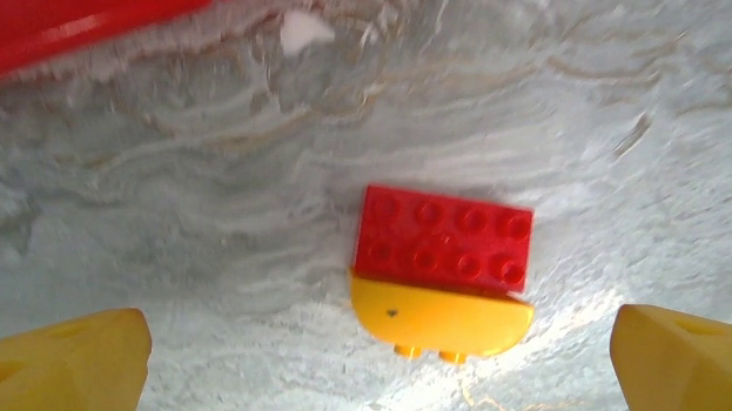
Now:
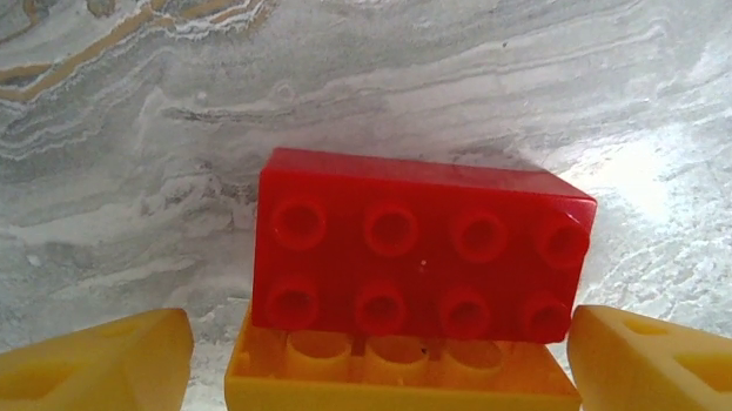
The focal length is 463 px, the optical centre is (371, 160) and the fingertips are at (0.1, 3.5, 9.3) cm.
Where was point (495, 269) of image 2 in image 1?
[484, 243]
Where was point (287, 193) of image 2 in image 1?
[379, 196]
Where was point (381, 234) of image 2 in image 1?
[426, 219]
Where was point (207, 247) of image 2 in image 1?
[322, 239]
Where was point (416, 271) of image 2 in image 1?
[443, 242]
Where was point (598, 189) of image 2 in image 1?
[540, 216]
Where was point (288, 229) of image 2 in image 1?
[379, 213]
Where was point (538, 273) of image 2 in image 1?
[508, 246]
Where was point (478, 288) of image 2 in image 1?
[476, 253]
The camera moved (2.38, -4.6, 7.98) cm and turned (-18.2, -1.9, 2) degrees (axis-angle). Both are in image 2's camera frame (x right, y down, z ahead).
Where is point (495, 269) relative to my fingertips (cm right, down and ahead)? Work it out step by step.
Match in image 1: (484, 243)
Lens distortion: small
With the camera's turn undone = (484, 243) rotated by (18.2, 1.9, -2) degrees = (500, 90)
Disparity in y = 90 − 269 = -179 px
Pixels from centre = 90 − 160 = -70 px
Depth = (focal length × move down − pixels from centre × move ahead) / disparity = (463 × (-4.6) − (-70) × 7.98) / (-179) = (-2129.8 − (-558.6)) / (-179) = -1571.2 / (-179) = 8.8 cm
Right of the camera = (x − centre x) × depth / focal length = (495 − 371) × 8.8 / 463 = 2.4 cm
Down from the camera = (y − centre y) × depth / focal length = (269 − 160) × 8.8 / 463 = 2.1 cm
From the fingertips = (right, down, depth) − fingertips = (2.4, 2.1, 8.8) − (0.1, 3.5, 9.3) = (2.3, -1.4, -0.5) cm
Between the fingers? maybe
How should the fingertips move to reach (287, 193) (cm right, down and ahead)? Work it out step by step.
Match in image 1: (379, 196)
Lens distortion: small
With the camera's turn undone = (379, 196) rotated by (18.2, 1.9, -2) degrees = (394, 46)
Disparity in y = 46 − 193 = -147 px
Pixels from centre = 46 − 160 = -114 px
Depth = (focal length × move down − pixels from centre × move ahead) / disparity = (463 × (-4.6) − (-114) × 7.98) / (-147) = (-2129.8 − (-909.72)) / (-147) = -1220.08 / (-147) = 8.3 cm
Right of the camera = (x − centre x) × depth / focal length = (287 − 371) × 8.3 / 463 = -1.5 cm
Down from the camera = (y − centre y) × depth / focal length = (193 − 160) × 8.3 / 463 = 0.6 cm
From the fingertips = (right, down, depth) − fingertips = (-1.5, 0.6, 8.3) − (0.1, 3.5, 9.3) = (-1.6, -2.9, -1.0) cm
Between the fingers? no
